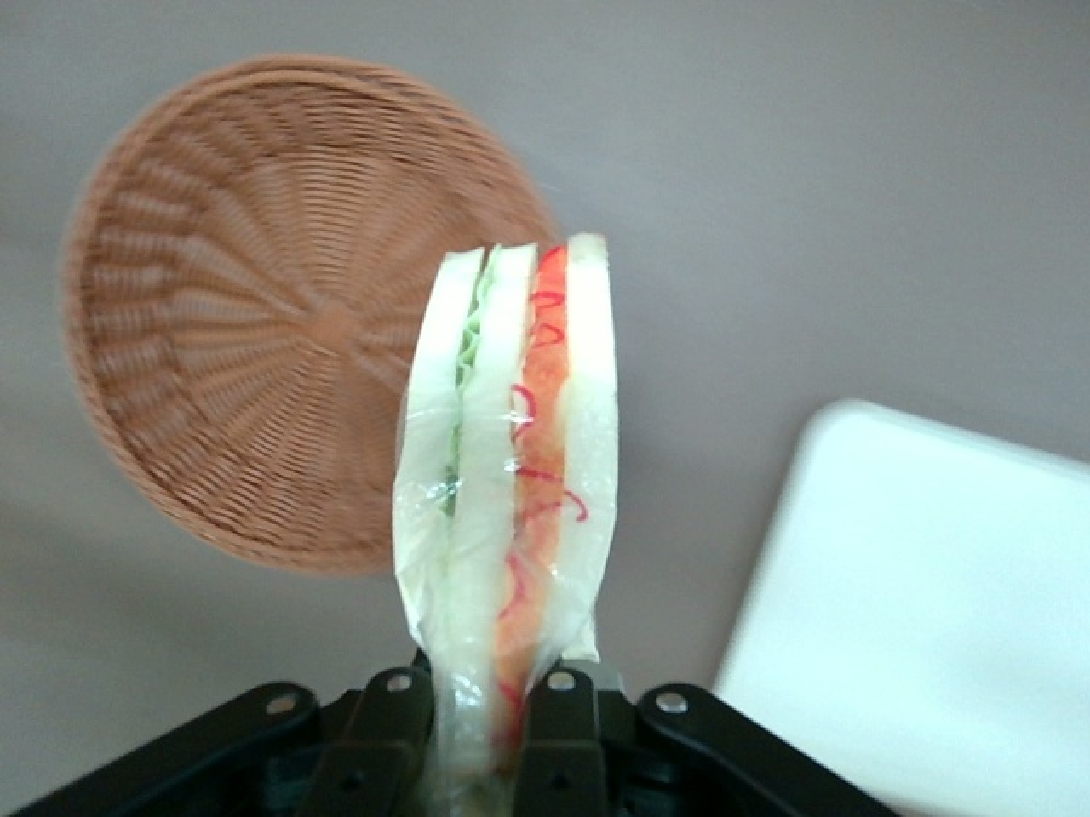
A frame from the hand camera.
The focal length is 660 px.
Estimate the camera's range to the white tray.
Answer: around 45.8cm
